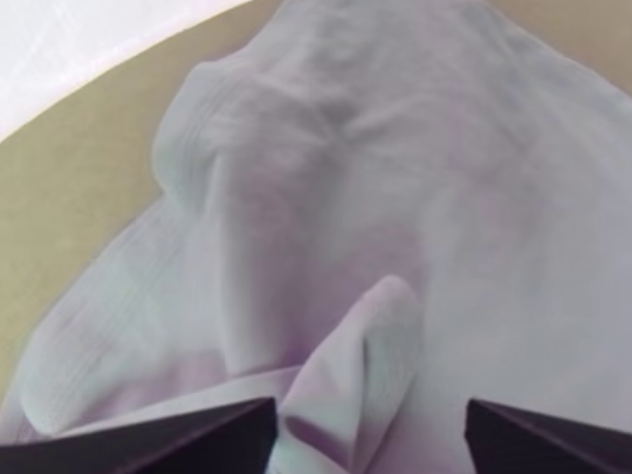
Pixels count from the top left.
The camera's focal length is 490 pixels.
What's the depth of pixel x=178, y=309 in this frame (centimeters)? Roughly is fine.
~17 cm.
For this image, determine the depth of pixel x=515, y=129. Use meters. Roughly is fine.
~0.18 m.
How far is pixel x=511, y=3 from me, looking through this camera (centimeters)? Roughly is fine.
~21 cm.
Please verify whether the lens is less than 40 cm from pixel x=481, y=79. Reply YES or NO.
YES.
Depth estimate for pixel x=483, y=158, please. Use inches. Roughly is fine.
~7 in.
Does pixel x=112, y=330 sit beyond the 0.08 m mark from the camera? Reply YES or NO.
YES.
